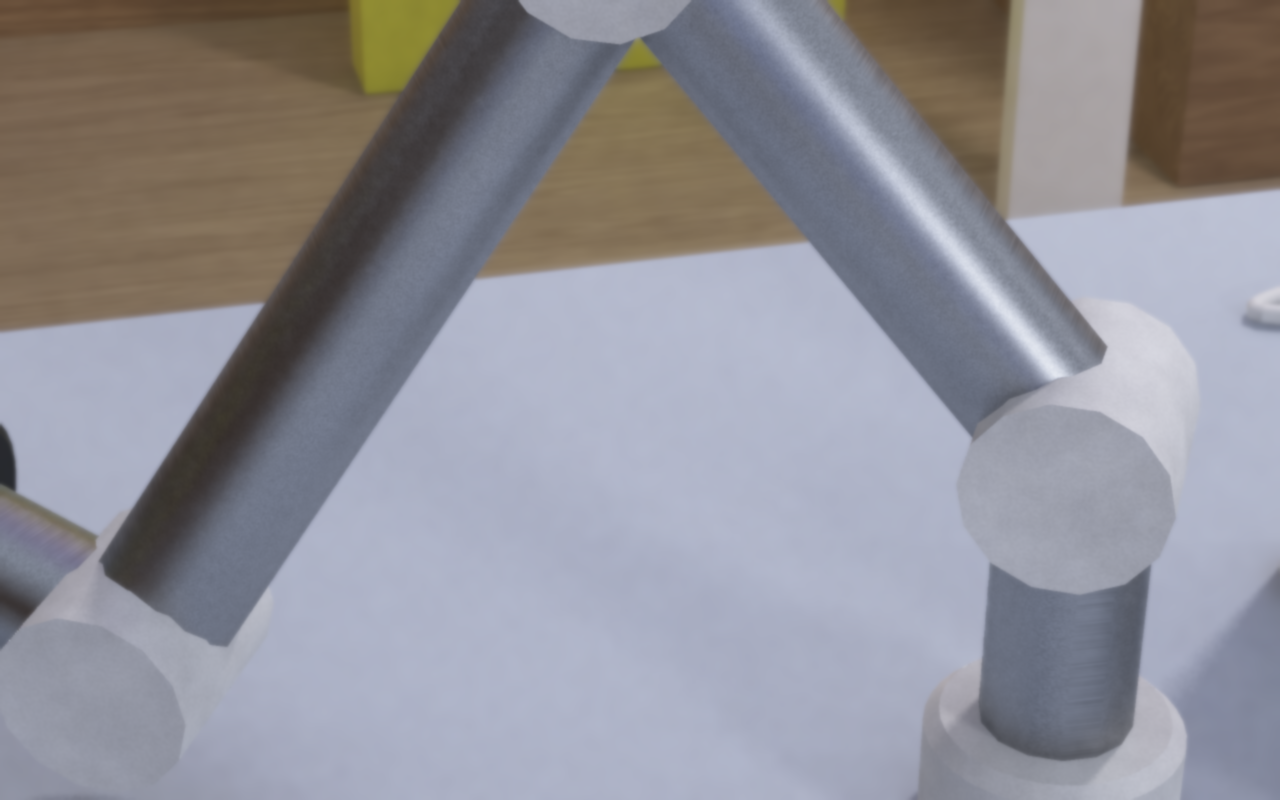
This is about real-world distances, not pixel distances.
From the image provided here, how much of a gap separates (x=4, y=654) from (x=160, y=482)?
0.189 feet

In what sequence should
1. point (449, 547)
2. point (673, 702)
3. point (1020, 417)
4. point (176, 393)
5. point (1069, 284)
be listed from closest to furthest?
point (1020, 417), point (673, 702), point (449, 547), point (176, 393), point (1069, 284)

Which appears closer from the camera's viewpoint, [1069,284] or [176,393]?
[176,393]

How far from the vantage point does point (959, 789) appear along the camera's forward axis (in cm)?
69.5

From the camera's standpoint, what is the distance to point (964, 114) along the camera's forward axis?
297.8cm

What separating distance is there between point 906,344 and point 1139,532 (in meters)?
0.07

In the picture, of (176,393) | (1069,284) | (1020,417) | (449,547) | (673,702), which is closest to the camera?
(1020,417)

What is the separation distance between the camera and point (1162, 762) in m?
0.69

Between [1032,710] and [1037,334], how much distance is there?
0.10 metres

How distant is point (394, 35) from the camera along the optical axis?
2.99m

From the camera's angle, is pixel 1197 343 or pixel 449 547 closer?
pixel 449 547

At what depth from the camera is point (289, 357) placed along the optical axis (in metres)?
0.66

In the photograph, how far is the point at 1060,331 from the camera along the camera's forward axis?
64.7cm

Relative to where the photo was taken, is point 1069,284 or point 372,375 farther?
point 1069,284

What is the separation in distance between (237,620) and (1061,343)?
216mm

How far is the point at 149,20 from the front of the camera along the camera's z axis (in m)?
3.19

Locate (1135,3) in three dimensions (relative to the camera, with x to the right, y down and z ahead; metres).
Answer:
(0.477, -0.382, 2.634)

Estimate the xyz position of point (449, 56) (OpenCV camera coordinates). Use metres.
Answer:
(-0.044, -0.080, 0.634)

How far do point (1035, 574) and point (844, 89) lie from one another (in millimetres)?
126

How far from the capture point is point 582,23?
0.62 metres

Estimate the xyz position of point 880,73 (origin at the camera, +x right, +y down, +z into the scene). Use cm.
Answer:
(5.6, -7.6, 63.8)

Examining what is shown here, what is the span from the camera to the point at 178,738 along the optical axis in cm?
67.4

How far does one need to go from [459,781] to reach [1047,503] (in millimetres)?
190
